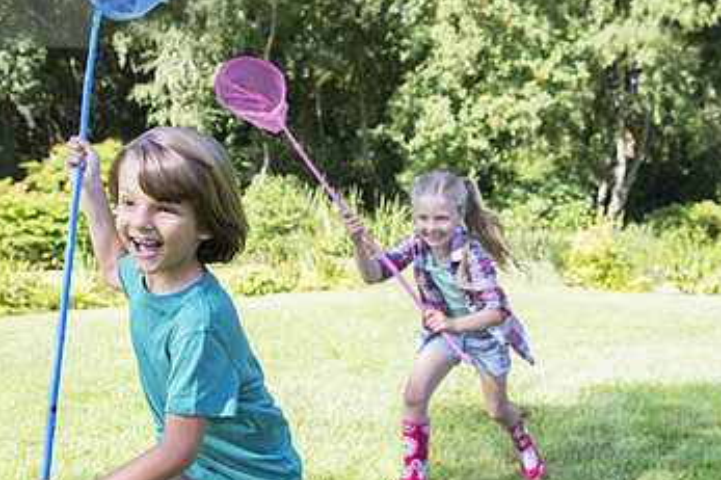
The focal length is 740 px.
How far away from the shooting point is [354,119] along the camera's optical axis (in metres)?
24.2

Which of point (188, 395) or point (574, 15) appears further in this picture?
point (574, 15)

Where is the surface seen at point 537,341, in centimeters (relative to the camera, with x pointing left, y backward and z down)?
(-171, -701, 98)

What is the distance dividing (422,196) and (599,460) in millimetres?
1664

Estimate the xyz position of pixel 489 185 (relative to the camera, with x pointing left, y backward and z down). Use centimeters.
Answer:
(-365, -2093, -150)

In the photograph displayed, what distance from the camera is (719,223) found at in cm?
1910

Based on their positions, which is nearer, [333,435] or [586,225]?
[333,435]

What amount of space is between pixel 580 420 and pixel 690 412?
844mm

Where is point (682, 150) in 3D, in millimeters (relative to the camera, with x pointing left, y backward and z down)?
(-10820, -24670, -2982)

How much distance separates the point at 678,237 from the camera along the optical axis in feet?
50.9

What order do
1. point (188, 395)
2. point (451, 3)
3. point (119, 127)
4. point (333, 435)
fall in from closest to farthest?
point (188, 395) < point (333, 435) < point (451, 3) < point (119, 127)

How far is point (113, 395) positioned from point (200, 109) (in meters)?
13.9

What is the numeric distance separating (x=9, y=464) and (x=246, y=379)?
2434mm

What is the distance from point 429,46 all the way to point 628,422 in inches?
660

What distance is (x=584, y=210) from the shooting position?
642 inches

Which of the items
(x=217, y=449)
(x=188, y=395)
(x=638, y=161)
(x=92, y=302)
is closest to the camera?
(x=188, y=395)

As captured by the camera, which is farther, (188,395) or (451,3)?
(451,3)

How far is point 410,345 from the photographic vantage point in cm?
664

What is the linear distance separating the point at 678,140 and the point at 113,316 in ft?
67.8

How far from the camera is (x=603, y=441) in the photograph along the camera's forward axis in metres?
4.01

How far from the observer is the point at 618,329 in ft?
25.7

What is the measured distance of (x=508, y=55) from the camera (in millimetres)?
17777

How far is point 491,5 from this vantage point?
57.6 feet
